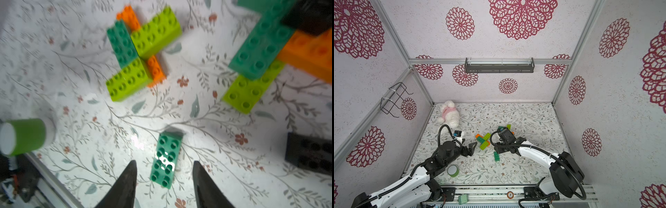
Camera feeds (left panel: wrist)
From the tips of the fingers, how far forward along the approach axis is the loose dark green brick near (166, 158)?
I'd say 49 millimetres.
